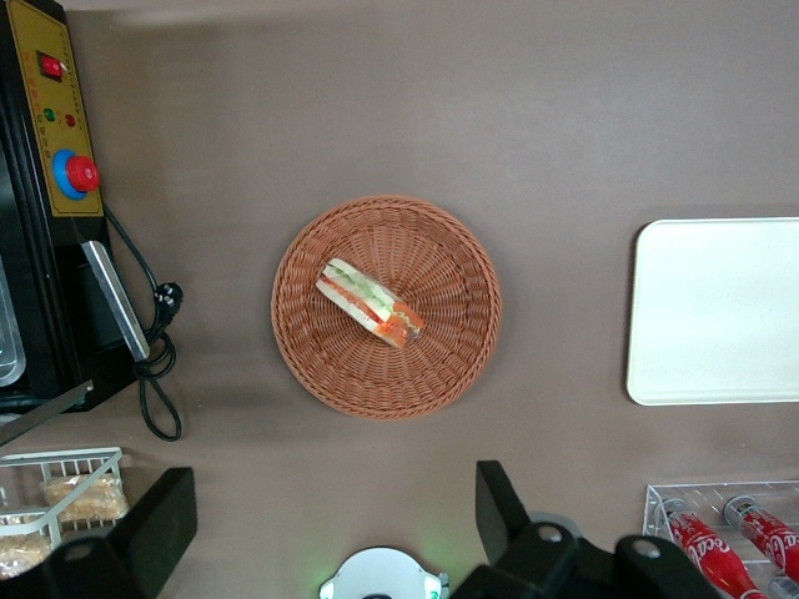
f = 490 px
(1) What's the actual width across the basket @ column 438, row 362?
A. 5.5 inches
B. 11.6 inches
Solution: B.
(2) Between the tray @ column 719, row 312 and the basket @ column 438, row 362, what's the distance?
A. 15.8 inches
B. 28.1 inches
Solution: A.
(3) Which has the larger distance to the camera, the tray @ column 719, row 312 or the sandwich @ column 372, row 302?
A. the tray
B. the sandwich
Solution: A.
